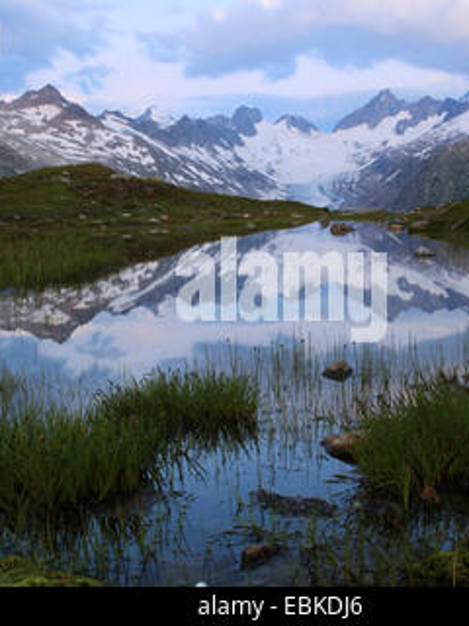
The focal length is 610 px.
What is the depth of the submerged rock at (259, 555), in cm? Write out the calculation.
Endpoints: (240, 560), (279, 547)
Actual span ≈ 36.9 cm
Apparent span = sqrt((279 - 240)^2 + (560 - 547)^2) = 41 px
Distance from the camera = focal length * actual span / apparent span = 610 * 36.9 / 41 = 549.0 cm
